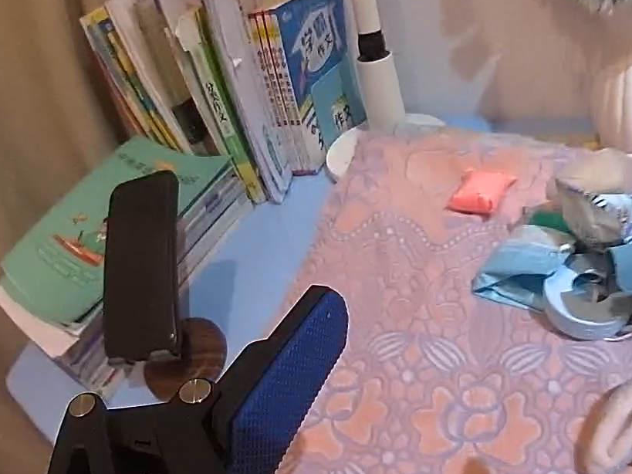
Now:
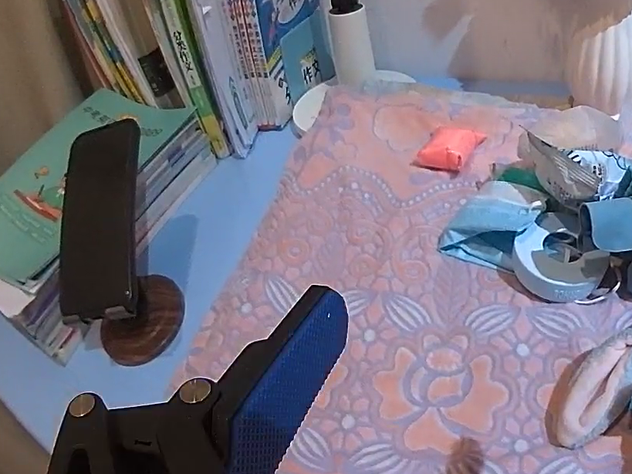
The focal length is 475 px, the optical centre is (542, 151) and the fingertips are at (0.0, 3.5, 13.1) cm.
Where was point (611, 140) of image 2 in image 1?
out of view
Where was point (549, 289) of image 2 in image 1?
[579, 328]
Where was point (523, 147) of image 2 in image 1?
[551, 190]
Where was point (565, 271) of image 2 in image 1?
[594, 311]
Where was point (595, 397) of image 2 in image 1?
[622, 430]
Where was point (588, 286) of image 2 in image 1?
[616, 324]
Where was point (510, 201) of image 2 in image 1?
[540, 244]
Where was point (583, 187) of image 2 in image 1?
[608, 231]
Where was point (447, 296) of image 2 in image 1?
[482, 337]
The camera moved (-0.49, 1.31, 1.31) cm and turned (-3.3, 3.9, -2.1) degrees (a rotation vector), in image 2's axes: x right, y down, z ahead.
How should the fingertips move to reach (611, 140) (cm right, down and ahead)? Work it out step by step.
Match in image 1: out of view, so can't triangulate
Estimated depth: about 36.6 cm
Right of the camera = (x - centre x) * depth / focal length = (611 - 542) * 36.6 / 475 = 5.3 cm
Down from the camera = (y - centre y) * depth / focal length = (140 - 151) * 36.6 / 475 = -0.8 cm
From the fingertips = (right, down, depth) - fingertips = (5.3, -0.8, 36.6) - (0.0, 3.5, 13.1) = (5.3, -4.3, 23.5) cm
Between the fingers? no
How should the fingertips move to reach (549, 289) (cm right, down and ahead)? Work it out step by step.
Match in image 1: (579, 328)
Lens distortion: small
Without the rotation = (579, 328) rotated by (3.3, -3.9, 2.1) degrees = (540, 298)
Disparity in x = 540 - 549 = -9 px, too small to triangulate
Estimated depth: about 29.6 cm
Right of the camera: about 0.5 cm
Down from the camera: about 8.9 cm
From the fingertips = (right, down, depth) - fingertips = (0.5, 8.9, 29.6) - (0.0, 3.5, 13.1) = (0.5, 5.4, 16.5) cm
Between the fingers? no
